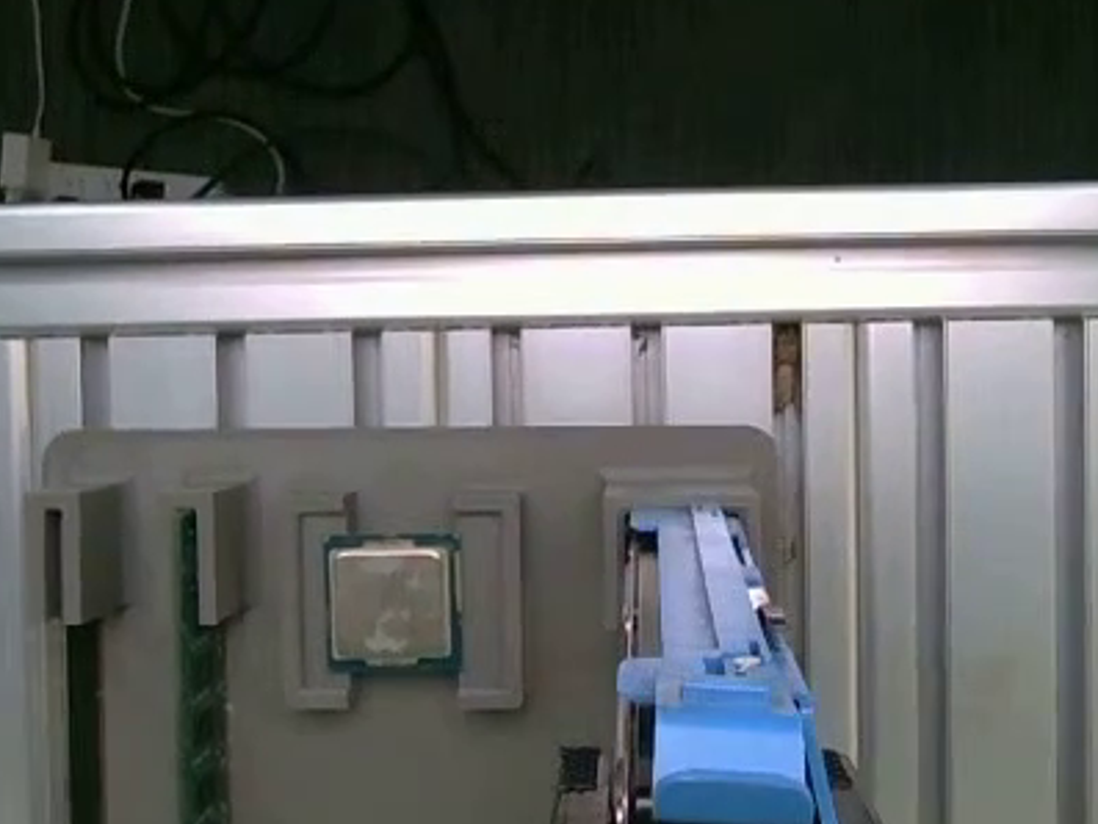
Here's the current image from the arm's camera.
### Could you tell me the width of the processor chip? In mm, please. Roughly is fine.
About 35 mm.

### Measure the straight-line distance from the memory stick near (194, 720) to the grey fixture tray near (421, 471). In mm, please. Roughly is fine.
About 88 mm.

